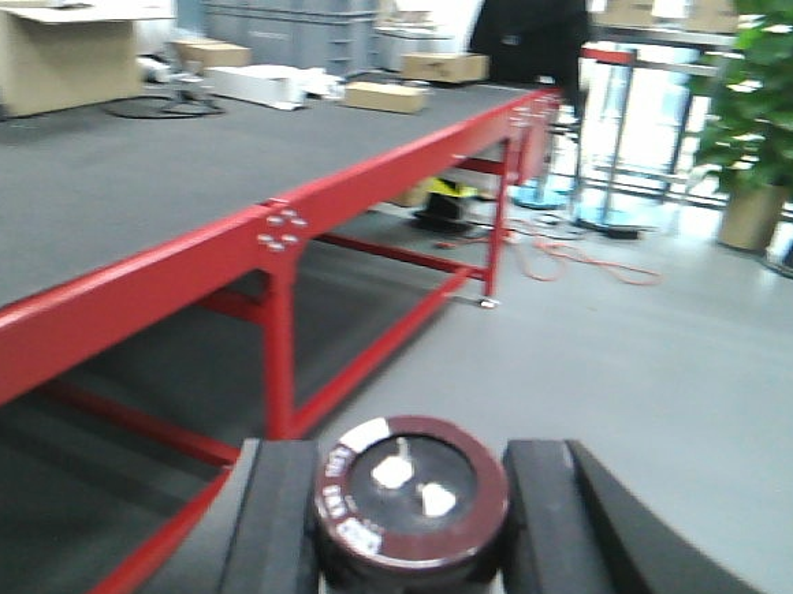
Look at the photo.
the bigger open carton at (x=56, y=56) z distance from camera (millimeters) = 1732
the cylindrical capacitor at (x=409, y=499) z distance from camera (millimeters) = 102
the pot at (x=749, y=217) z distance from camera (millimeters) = 2967
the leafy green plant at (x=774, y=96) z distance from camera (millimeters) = 2752
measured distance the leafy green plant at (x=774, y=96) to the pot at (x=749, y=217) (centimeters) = 50.8
